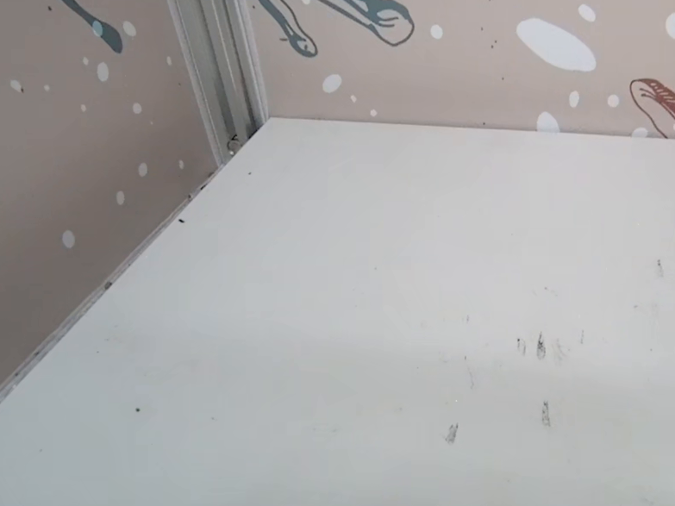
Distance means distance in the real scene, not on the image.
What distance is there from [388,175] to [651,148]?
18.9 centimetres

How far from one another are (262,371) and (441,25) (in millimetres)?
300

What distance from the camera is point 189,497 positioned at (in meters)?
0.236

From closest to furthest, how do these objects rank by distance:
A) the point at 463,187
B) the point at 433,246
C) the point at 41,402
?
the point at 41,402
the point at 433,246
the point at 463,187

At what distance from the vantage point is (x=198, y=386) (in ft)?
0.921

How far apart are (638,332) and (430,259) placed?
0.118m

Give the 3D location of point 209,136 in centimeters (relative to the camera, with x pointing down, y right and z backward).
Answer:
(-9.3, -10.3, -53.6)

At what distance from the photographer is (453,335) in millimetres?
275

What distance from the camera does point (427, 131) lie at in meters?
0.449

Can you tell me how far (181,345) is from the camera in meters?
0.305

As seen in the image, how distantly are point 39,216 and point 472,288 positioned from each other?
26.4 centimetres

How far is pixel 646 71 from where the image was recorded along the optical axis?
411mm

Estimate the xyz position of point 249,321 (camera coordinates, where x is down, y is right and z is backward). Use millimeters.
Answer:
(33, -41, -310)

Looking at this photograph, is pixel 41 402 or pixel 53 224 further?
pixel 53 224

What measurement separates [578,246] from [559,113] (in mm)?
181

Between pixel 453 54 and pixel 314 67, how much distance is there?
120 mm

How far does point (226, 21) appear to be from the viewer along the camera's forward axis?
500 mm

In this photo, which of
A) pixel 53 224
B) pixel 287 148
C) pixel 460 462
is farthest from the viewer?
pixel 287 148

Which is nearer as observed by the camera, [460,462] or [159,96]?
[460,462]

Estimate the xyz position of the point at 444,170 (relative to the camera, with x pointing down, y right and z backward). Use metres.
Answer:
(-0.054, 0.076, -0.399)

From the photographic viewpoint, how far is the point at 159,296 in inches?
13.30

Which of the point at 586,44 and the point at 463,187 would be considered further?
the point at 586,44

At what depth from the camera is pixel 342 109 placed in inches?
20.41
